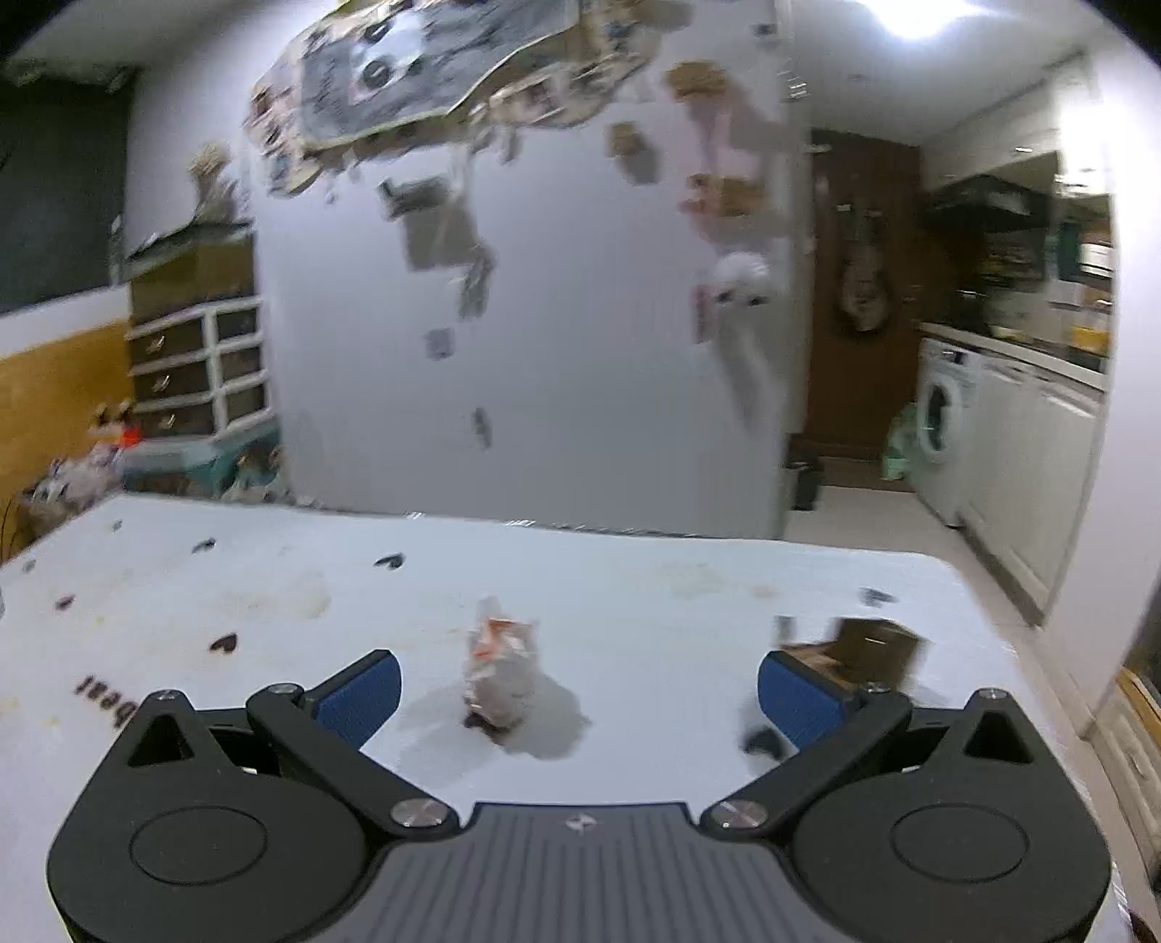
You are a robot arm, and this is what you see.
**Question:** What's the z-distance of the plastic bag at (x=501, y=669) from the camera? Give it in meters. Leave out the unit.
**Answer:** 0.269

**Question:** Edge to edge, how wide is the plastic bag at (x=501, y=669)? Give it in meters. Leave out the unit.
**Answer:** 0.038

